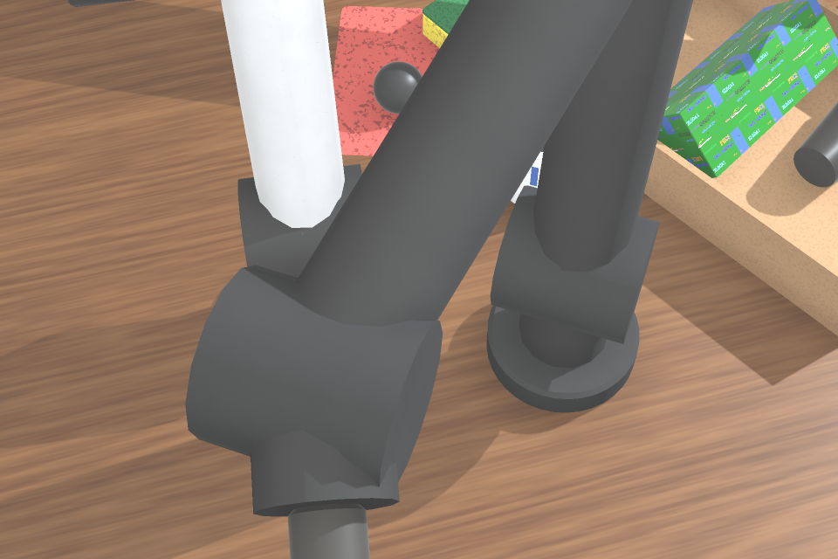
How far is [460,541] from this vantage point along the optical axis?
40.43 inches

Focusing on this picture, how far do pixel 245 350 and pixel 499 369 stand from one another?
1.538 feet

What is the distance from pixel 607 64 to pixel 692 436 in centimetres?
40.8

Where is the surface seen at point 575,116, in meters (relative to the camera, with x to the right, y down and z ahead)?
(0.107, -0.111, 0.840)

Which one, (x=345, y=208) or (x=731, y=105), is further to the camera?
(x=731, y=105)

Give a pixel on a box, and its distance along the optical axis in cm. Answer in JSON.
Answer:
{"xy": [748, 84], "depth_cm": 116.5}

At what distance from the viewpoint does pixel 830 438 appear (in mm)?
1070

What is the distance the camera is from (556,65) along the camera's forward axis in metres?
0.661

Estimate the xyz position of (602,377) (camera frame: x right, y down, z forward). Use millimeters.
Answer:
(159, 85, 1065)

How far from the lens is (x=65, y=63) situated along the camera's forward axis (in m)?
1.307

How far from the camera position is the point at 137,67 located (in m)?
1.303

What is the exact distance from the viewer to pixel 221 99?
1.279 meters

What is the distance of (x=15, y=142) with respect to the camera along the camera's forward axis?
1253 millimetres

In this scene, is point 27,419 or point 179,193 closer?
point 27,419

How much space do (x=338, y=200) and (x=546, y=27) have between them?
36.8 cm

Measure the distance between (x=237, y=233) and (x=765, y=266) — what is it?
1.637 ft

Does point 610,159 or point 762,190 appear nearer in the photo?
point 610,159

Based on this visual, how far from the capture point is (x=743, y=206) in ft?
3.632
